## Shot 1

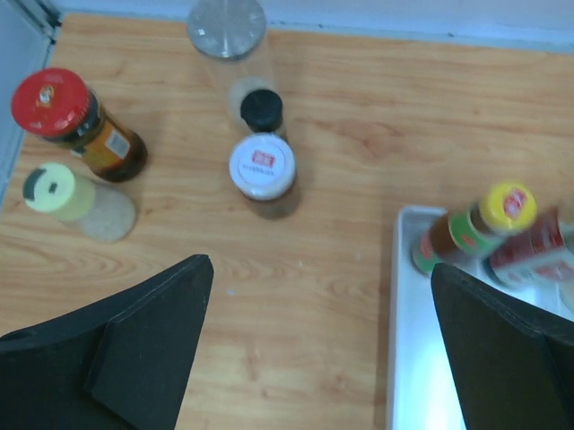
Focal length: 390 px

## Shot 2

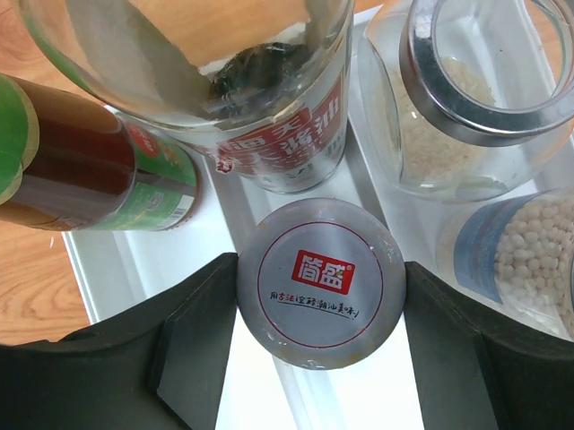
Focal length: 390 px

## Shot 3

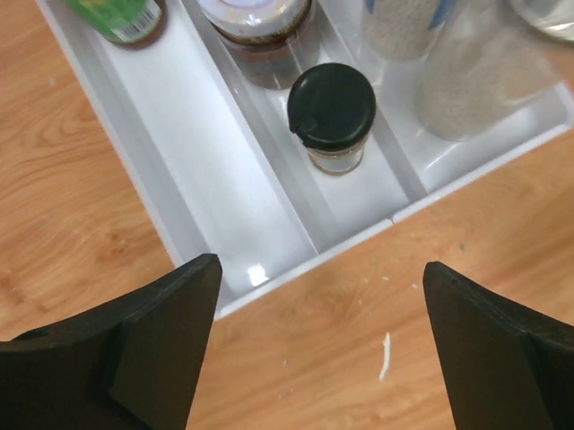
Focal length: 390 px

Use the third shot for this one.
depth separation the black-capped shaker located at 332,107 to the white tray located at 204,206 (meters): 0.117
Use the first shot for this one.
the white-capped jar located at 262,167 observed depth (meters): 0.362
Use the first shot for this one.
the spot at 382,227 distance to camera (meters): 0.433
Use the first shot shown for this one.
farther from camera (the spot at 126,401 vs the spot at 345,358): spot at 345,358
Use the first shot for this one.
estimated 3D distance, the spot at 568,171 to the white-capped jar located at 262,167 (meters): 0.361
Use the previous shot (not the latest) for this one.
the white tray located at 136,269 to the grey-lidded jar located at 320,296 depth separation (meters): 0.112
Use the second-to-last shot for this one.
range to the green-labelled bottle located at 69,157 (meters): 0.129
